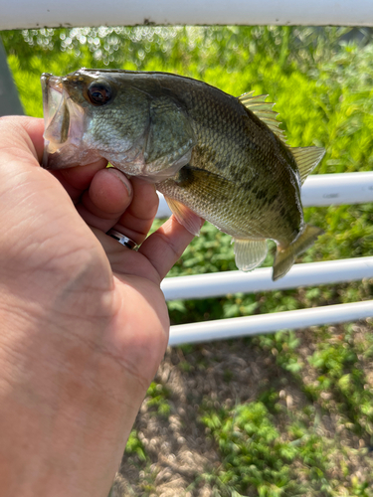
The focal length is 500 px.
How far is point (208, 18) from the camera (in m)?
0.289
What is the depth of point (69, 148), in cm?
25.6
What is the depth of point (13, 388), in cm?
23.1
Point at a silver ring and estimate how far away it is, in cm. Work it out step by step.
Position in the image: (122, 239)
Edges: (108, 231), (135, 247)
Size in pixels = √((135 - 108)² + (247 - 231)²) = 31 px
Real size ≈ 2.0 cm
Distance = focal length × real size / size in pixels = 500 × 2.0 / 31 = 32.3 cm
